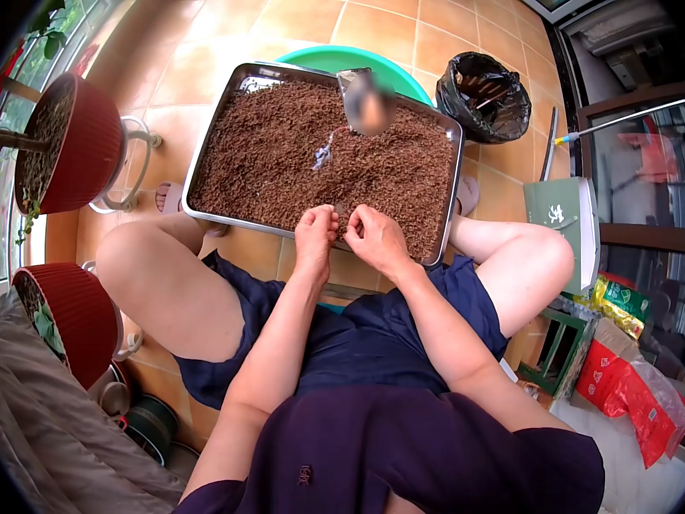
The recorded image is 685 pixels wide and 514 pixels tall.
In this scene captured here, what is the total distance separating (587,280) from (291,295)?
40.04 inches

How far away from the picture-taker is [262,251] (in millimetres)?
722

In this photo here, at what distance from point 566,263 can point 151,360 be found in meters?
1.151

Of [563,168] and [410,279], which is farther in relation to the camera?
[563,168]

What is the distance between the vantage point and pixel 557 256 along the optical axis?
0.332 meters

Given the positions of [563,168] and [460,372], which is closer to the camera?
[460,372]

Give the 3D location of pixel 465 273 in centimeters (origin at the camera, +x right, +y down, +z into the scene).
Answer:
(22.0, 2.9, 43.5)

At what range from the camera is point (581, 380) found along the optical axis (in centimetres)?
56.8

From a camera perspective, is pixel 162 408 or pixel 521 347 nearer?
pixel 162 408

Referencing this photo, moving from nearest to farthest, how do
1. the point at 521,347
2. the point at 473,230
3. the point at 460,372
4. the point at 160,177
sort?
the point at 460,372 < the point at 473,230 < the point at 160,177 < the point at 521,347

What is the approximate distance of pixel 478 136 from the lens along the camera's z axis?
56.4cm

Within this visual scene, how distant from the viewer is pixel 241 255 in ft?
2.315

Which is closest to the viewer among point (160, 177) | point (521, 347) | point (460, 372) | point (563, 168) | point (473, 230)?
point (460, 372)

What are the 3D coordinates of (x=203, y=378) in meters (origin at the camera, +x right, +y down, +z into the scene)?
(-0.196, 0.167, 0.301)

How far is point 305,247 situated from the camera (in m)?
0.408

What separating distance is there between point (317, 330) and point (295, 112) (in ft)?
1.467

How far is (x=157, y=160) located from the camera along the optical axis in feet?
2.078

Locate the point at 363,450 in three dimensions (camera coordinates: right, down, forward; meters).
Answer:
(0.019, 0.182, 0.200)

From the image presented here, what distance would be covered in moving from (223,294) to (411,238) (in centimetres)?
41.2

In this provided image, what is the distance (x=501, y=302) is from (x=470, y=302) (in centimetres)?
5.5

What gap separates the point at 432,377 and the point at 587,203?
86.6cm

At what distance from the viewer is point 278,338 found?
1.157 ft

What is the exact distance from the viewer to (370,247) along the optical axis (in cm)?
41.8
